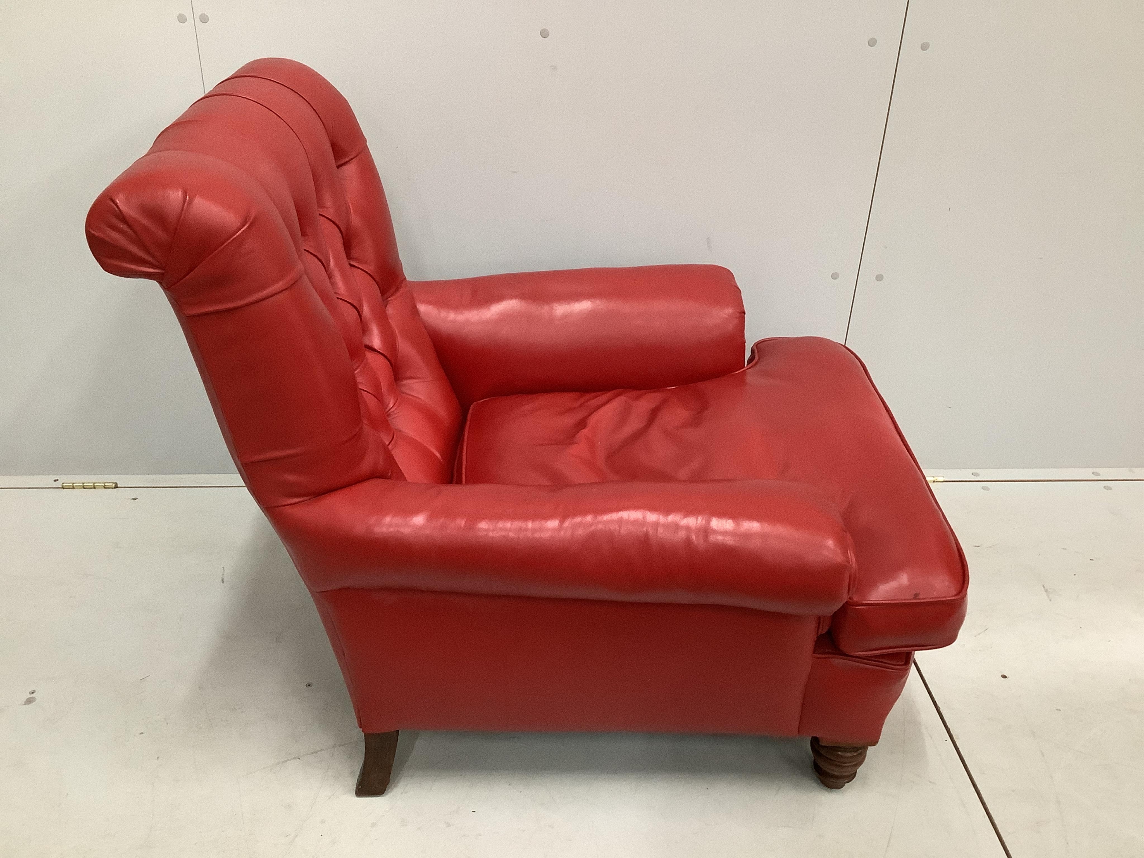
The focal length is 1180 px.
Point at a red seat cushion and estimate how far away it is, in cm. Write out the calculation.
Location: (758, 441)
Edge pixels: (477, 403), (951, 533)
Apparent span = √((951 − 477)² + (533 − 403)²) = 492 px
True span ≈ 62.8 cm
Distance from the camera = focal length × true span / apparent span = 1180 × 62.8 / 492 = 150.6 cm
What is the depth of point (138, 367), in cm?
194.4
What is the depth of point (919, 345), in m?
1.956
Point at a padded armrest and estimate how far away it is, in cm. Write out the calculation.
Location: (579, 543)
Edge pixels: (281, 534), (849, 548)
Apparent span = √((849 − 281)² + (548 − 534)²) = 568 px
True span ≈ 58.5 cm
Distance from the camera = focal length × true span / apparent span = 1180 × 58.5 / 568 = 121.5 cm
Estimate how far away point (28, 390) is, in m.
1.962
